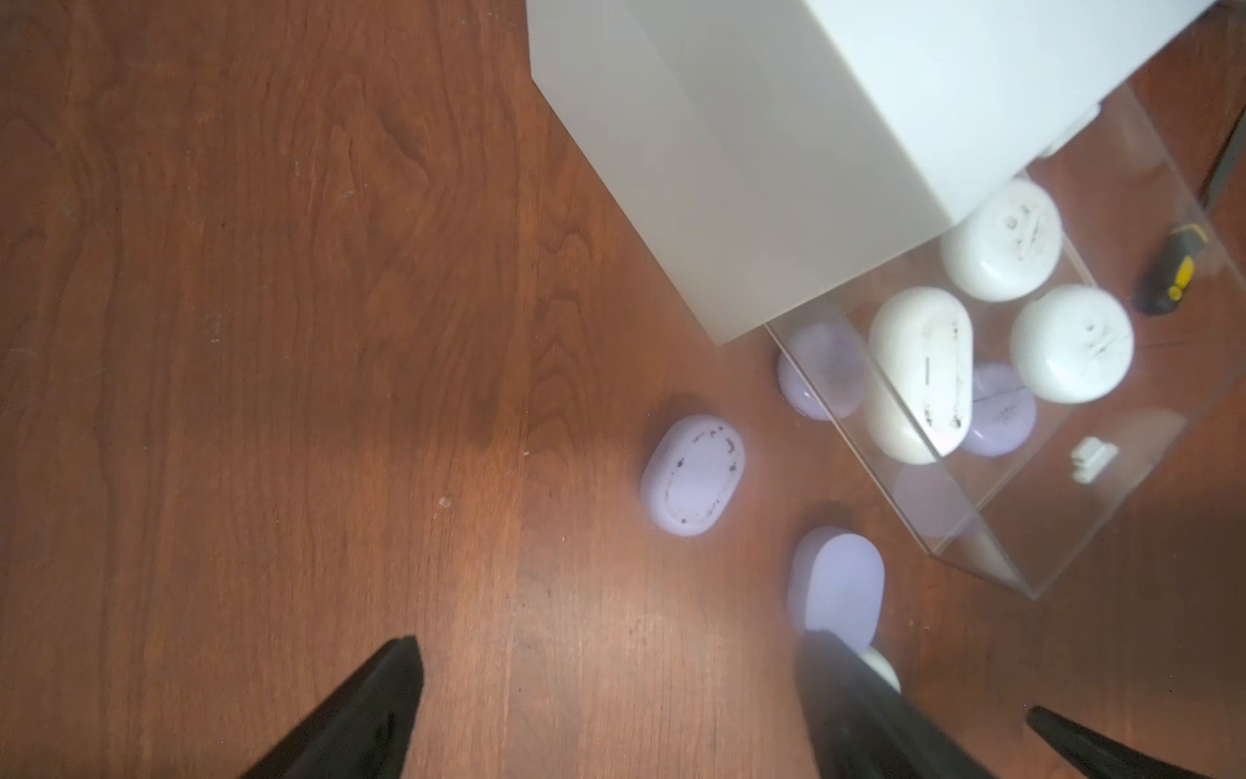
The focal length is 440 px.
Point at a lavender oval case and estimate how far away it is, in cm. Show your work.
Location: (694, 472)
Endpoints: (662, 527), (724, 421)
Size in pixels = sqrt((724 - 662)**2 + (527 - 421)**2) = 123 px
True size ~ 5.6 cm
Depth = focal length * true size / size in pixels = 440 * 5.6 / 123 = 20.0 cm
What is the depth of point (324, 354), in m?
0.213
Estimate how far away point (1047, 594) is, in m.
0.256
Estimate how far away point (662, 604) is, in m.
0.230
